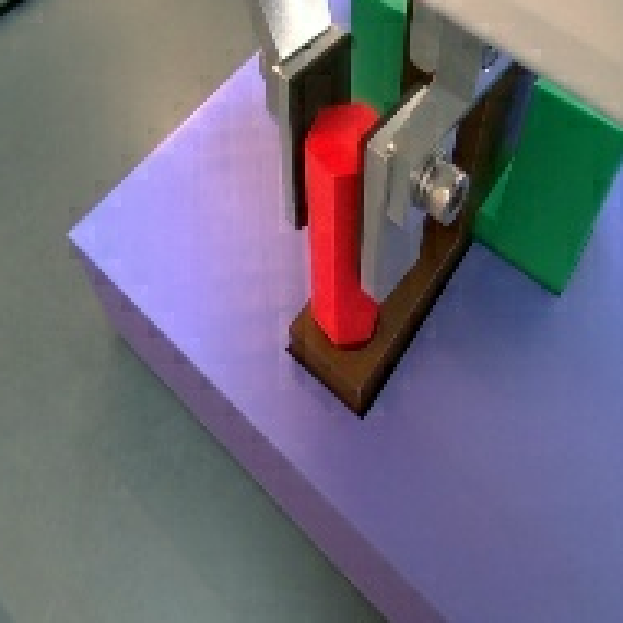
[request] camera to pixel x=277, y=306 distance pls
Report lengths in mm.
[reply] 188 millimetres
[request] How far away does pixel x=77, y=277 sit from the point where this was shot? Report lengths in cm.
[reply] 26.7 centimetres
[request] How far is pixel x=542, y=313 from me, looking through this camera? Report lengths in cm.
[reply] 18.2 centimetres
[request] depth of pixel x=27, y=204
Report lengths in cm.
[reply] 29.1 centimetres
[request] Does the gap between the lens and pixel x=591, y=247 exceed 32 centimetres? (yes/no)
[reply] no
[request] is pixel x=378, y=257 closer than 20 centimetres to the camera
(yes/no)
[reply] yes
